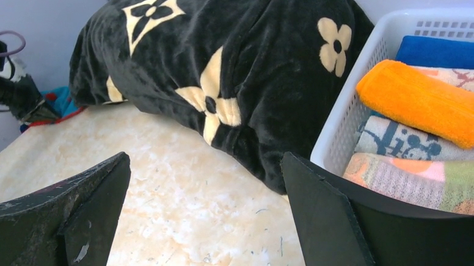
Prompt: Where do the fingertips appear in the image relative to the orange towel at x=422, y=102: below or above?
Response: below

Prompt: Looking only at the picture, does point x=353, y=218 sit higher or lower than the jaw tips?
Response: lower

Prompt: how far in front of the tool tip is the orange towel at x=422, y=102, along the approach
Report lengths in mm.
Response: 122 millimetres

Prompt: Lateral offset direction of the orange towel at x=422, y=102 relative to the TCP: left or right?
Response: right

